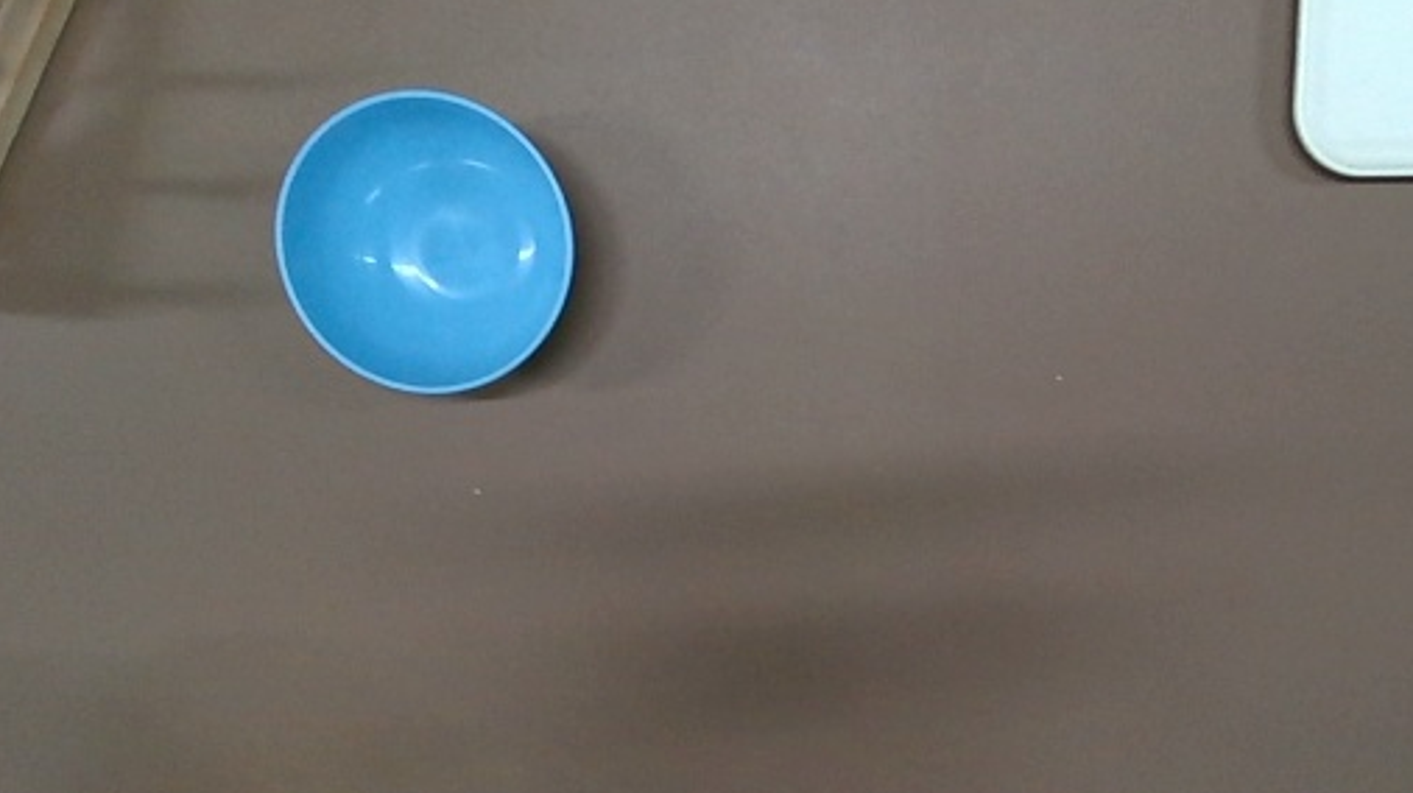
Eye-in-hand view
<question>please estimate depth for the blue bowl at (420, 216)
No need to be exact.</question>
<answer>About 52 cm.</answer>
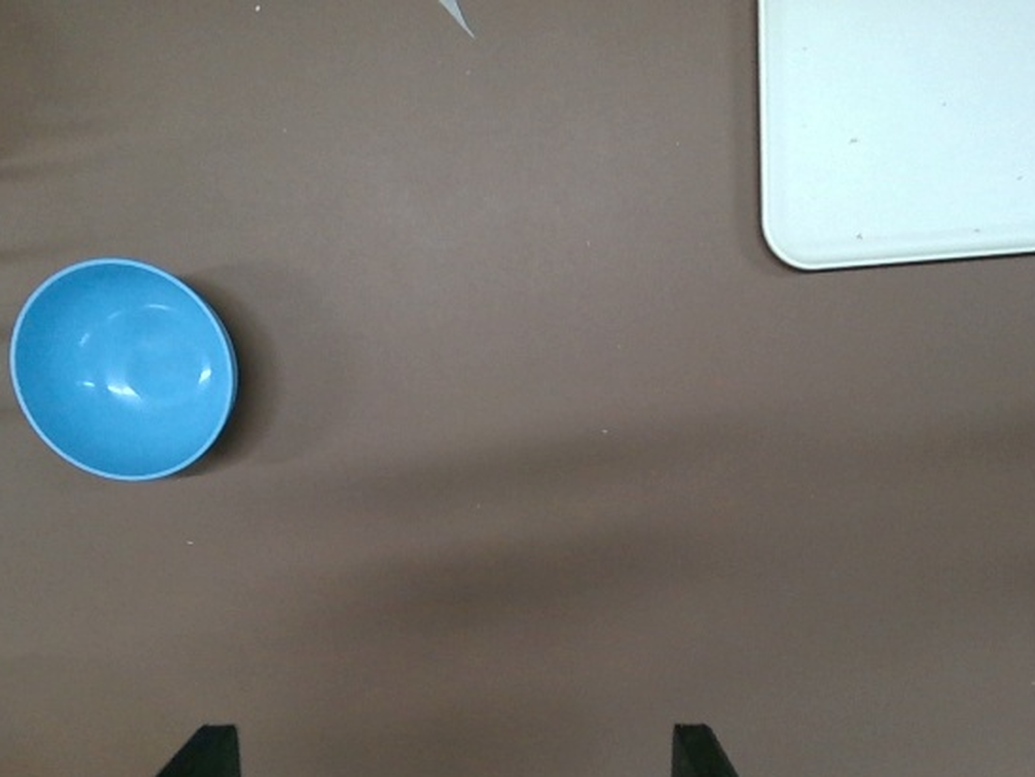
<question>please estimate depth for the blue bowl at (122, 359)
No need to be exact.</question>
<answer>About 48 cm.</answer>
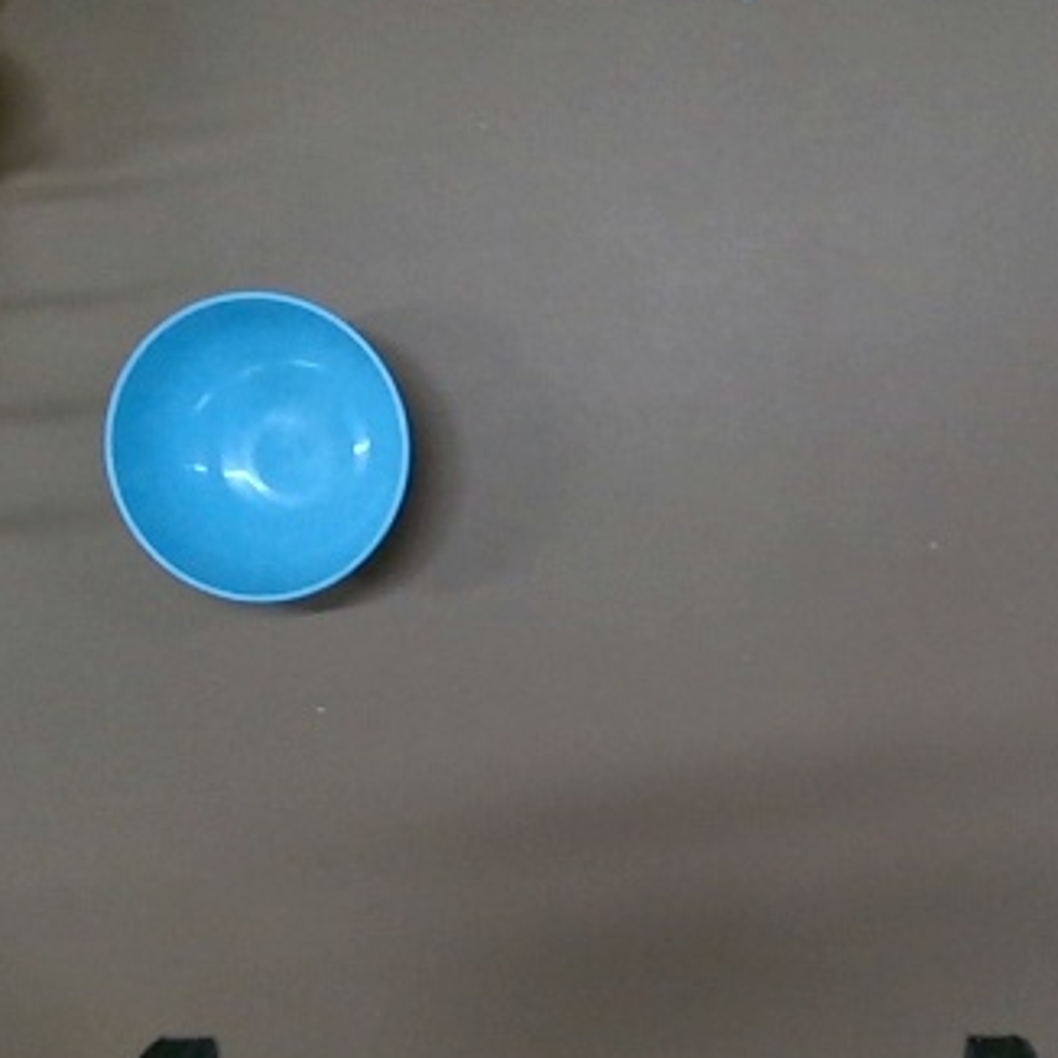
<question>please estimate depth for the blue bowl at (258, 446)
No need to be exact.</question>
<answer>About 59 cm.</answer>
